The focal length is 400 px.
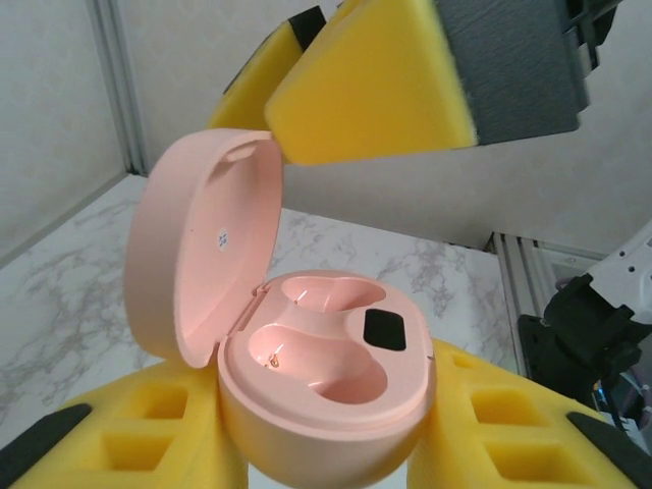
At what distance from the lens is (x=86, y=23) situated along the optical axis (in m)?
0.64

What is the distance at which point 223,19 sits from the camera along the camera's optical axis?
631 mm

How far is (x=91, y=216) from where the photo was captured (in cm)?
65.8

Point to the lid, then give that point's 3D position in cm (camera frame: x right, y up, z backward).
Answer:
(204, 255), at (-2.3, -0.2, -7.5)

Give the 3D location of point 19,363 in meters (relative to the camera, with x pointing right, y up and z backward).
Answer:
(-0.339, -0.133, -0.438)

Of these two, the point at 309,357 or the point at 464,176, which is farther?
the point at 464,176

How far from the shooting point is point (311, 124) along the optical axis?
0.08 metres

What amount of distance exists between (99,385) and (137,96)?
1.791 ft

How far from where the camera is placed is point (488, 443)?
0.171ft

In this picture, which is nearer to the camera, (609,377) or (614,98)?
(609,377)

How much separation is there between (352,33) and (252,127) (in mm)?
85

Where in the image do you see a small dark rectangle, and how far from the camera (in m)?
[385, 329], 0.079 m

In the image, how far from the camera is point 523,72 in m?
0.08

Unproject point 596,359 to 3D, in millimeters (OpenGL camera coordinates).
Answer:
(276, -117, -398)

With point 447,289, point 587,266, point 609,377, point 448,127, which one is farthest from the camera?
point 587,266

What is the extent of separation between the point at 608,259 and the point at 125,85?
789mm

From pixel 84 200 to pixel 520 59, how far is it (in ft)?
2.54

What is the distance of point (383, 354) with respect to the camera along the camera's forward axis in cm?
7.1

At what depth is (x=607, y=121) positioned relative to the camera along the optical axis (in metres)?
0.58
